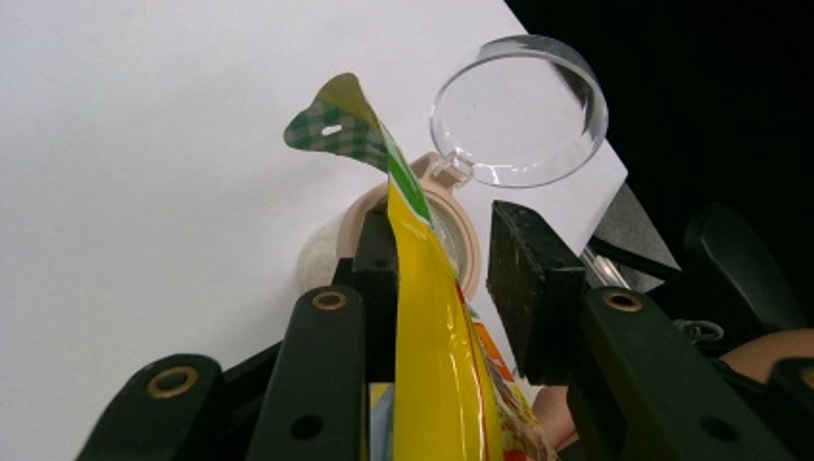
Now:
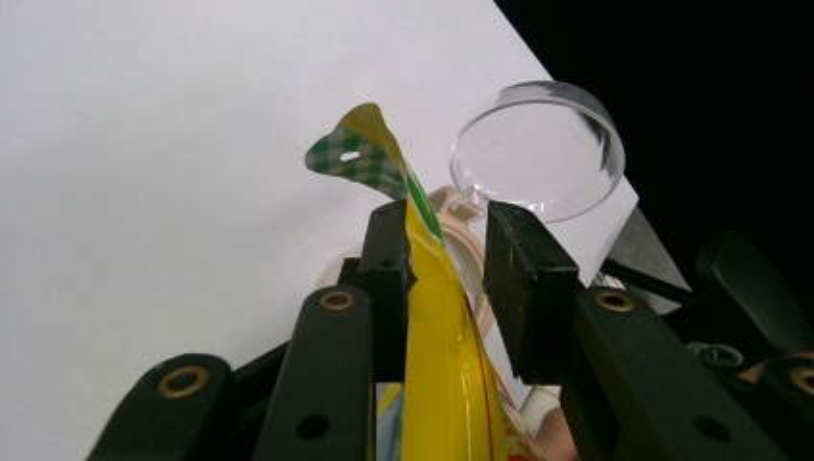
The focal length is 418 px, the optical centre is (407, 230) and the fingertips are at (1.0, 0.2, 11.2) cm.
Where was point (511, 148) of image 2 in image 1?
[492, 109]
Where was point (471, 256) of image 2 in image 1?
[453, 222]
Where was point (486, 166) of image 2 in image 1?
[467, 127]
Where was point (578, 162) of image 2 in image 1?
[560, 123]
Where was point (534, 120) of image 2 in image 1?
[514, 75]
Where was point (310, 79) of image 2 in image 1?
[289, 44]
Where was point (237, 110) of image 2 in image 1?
[213, 78]
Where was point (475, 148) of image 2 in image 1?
[455, 108]
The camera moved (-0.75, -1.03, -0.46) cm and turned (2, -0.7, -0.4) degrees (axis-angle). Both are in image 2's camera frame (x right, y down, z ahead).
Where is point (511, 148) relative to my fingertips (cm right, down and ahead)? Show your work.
In image 1: (492, 109)
Lens distortion: small
With the camera's turn undone = (492, 109) rotated by (-2, 0.7, 0.4) degrees = (497, 125)
Shift in y = 125 - 148 = -23 px
Pixels from centre = 125 - 230 = -105 px
Depth = (focal length * move down - pixels from centre * move ahead) / shift = (418 * (-1.03) - (-105) * (-0.46)) / (-23) = (-430.54 - 48.3) / (-23) = -478.84 / (-23) = 20.8 cm
Right of the camera = (x - centre x) * depth / focal length = (511 - 407) * 20.8 / 418 = 5.2 cm
Down from the camera = (y - centre y) * depth / focal length = (148 - 230) * 20.8 / 418 = -4.1 cm
From the fingertips = (right, down, depth) - fingertips = (5.2, -4.1, 20.8) - (1.0, 0.2, 11.2) = (4.2, -4.3, 9.6) cm
Between the fingers? no
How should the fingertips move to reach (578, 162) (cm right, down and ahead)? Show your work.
In image 1: (560, 123)
Lens distortion: small
With the camera's turn undone = (560, 123) rotated by (-2, 0.7, 0.4) degrees = (565, 139)
Shift in y = 139 - 162 = -23 px
Pixels from centre = 139 - 230 = -91 px
Depth = (focal length * move down - pixels from centre * move ahead) / shift = (418 * (-1.03) - (-91) * (-0.46)) / (-23) = (-430.54 - 41.86) / (-23) = -472.4 / (-23) = 20.5 cm
Right of the camera = (x - centre x) * depth / focal length = (578 - 407) * 20.5 / 418 = 8.4 cm
Down from the camera = (y - centre y) * depth / focal length = (162 - 230) * 20.5 / 418 = -3.3 cm
From the fingertips = (right, down, depth) - fingertips = (8.4, -3.3, 20.5) - (1.0, 0.2, 11.2) = (7.4, -3.5, 9.3) cm
Between the fingers? no
